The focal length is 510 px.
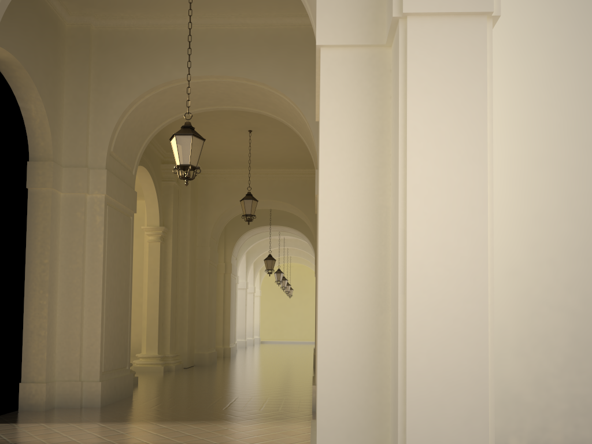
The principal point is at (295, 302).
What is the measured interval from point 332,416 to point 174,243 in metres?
12.8

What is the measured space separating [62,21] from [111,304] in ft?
15.8

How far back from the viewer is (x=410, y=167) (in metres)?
3.49

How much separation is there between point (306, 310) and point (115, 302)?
114ft

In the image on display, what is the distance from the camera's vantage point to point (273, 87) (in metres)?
8.56

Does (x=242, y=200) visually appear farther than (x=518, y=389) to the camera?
Yes

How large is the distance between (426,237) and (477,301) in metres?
0.55

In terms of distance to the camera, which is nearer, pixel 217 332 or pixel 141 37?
pixel 141 37

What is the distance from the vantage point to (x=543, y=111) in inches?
208

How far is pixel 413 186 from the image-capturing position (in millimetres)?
3482

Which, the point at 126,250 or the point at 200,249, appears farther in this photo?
the point at 200,249

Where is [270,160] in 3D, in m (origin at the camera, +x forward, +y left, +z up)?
(16.02, 0.80, 4.50)

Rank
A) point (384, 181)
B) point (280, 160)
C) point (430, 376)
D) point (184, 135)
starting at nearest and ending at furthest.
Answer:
point (430, 376) < point (384, 181) < point (184, 135) < point (280, 160)

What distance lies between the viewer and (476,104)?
3.49m

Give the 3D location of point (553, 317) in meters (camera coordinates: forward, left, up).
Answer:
(5.17, -2.63, -0.15)

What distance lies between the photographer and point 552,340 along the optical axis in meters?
5.17

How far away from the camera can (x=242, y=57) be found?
860 cm

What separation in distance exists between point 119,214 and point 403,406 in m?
7.37

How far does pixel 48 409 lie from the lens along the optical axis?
8.11 m

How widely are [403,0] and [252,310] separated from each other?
102ft

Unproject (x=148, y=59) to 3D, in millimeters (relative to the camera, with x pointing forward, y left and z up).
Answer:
(8660, 2517, 4156)

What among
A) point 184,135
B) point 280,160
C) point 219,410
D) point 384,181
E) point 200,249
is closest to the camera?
point 384,181

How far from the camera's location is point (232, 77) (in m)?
8.63
